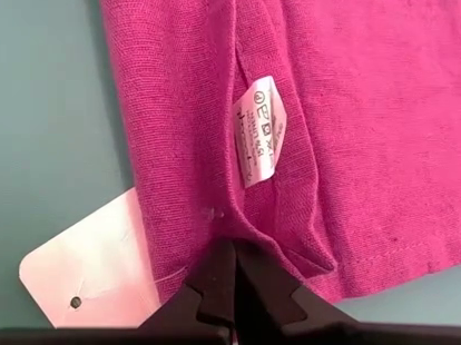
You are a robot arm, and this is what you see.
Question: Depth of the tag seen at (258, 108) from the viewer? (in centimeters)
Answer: 12.3 cm.

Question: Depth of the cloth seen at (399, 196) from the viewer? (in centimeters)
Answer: 14.0 cm.

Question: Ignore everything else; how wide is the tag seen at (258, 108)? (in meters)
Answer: Around 0.018 m across.

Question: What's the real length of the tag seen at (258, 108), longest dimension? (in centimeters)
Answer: About 3.5 cm.

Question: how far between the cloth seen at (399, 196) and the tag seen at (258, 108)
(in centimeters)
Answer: Close to 6.7 cm.

